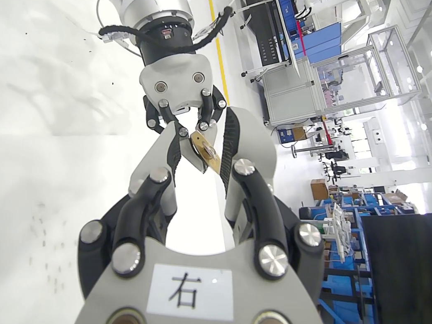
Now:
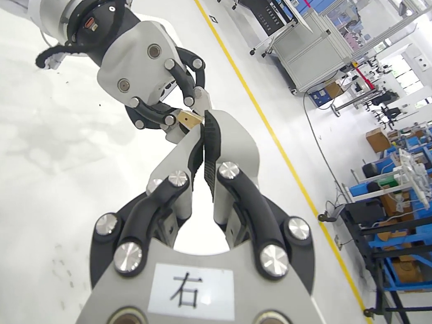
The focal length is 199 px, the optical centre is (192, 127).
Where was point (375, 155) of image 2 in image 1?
[313, 202]
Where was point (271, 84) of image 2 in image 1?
[249, 109]
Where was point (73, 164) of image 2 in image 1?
[75, 131]
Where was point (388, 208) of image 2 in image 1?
hidden
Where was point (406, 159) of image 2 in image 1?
[337, 213]
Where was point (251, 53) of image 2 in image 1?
[242, 75]
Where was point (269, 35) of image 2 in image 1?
[263, 65]
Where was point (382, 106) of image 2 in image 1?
[332, 161]
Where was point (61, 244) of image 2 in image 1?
[44, 203]
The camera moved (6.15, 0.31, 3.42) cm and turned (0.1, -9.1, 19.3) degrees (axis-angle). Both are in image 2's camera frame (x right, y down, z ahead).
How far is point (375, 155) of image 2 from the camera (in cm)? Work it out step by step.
In image 1: (313, 202)
Lens distortion: too large to triangulate
Depth ≈ 442.0 cm
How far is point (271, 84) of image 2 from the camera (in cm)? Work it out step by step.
In image 1: (249, 109)
Lens distortion: small
Corrected for the turn = (249, 109) rotated by (-0.1, 9.1, -19.3) degrees = (275, 84)
Shift in x = 275 - 271 = 4 px, too small to triangulate
Depth ≈ 286.5 cm
